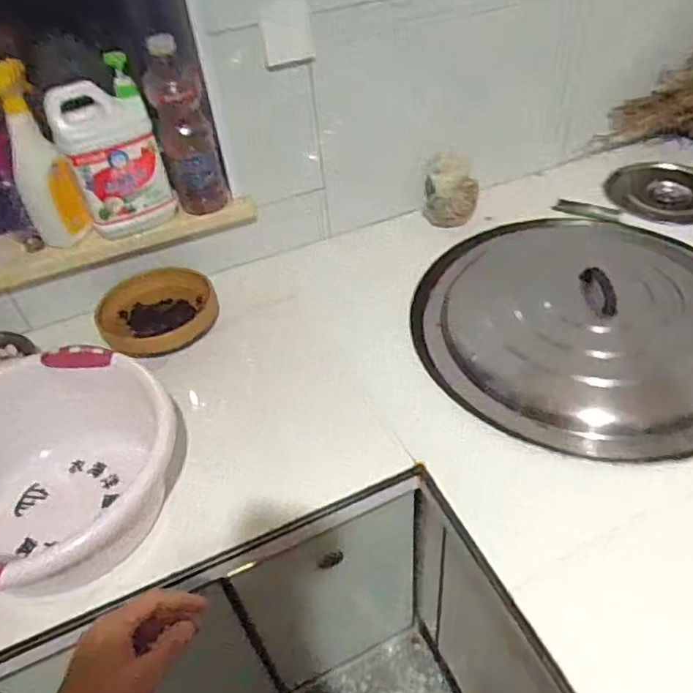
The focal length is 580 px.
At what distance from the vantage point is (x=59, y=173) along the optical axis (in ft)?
3.154

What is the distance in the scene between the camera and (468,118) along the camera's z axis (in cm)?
133.9

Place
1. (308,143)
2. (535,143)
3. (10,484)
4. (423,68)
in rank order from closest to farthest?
1. (10,484)
2. (308,143)
3. (423,68)
4. (535,143)

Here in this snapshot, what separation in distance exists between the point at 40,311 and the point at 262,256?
42.9 centimetres

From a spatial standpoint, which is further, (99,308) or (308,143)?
(308,143)

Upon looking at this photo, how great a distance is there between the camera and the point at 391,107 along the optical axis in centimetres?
126.2

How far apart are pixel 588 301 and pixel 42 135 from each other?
909 millimetres

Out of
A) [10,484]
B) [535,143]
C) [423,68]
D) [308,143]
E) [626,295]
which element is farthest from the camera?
[535,143]

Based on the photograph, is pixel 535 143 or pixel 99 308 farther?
pixel 535 143

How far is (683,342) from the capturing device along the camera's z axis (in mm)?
918

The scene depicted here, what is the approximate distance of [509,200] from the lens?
1.278m

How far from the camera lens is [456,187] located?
117.4 centimetres

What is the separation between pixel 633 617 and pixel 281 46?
3.292 ft

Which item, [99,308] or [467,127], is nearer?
[99,308]

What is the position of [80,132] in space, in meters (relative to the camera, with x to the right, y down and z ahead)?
(-0.415, -0.334, 0.941)

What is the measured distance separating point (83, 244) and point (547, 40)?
104.7 cm

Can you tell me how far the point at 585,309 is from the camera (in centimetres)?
95.9

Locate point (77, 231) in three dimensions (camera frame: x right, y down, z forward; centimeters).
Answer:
(-45.7, -19.5, 101.9)

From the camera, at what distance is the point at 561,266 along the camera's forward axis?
994 millimetres

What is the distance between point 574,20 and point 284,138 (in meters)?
0.700

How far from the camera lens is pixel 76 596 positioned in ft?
2.358

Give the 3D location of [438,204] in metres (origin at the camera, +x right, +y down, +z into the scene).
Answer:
(0.188, -0.289, 1.193)

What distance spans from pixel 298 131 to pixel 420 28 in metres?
0.371
